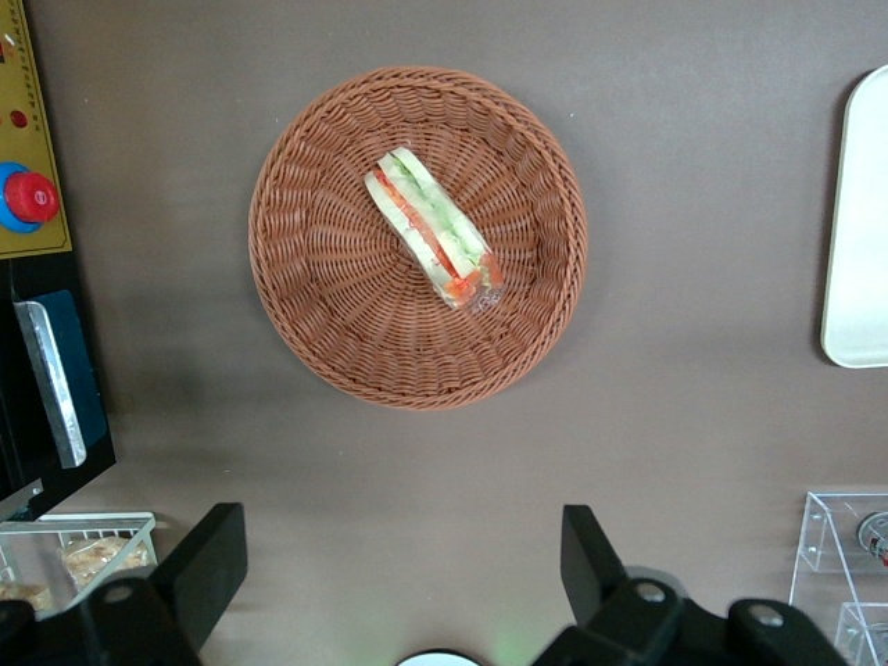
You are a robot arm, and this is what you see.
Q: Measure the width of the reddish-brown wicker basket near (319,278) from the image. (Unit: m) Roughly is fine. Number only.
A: 0.29
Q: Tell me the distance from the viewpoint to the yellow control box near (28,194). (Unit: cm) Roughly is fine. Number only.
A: 45
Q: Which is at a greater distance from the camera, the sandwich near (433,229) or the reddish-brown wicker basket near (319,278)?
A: reddish-brown wicker basket
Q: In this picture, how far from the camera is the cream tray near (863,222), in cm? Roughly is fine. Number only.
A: 48
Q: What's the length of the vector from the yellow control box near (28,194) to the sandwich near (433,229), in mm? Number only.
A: 348
